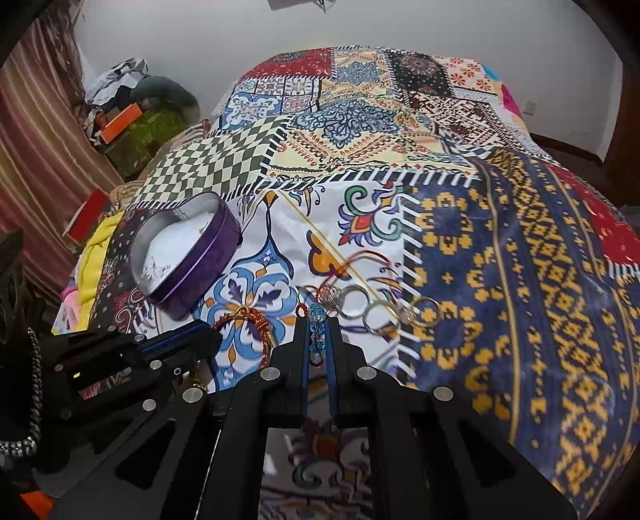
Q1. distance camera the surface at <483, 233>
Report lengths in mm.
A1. About 135 mm

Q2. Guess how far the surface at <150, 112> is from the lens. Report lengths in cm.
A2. About 104.0 cm

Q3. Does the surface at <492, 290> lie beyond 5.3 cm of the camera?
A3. Yes

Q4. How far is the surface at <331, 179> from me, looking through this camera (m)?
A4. About 0.170 m

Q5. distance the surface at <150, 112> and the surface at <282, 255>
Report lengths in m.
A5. About 1.586 m

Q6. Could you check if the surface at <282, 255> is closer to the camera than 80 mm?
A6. No

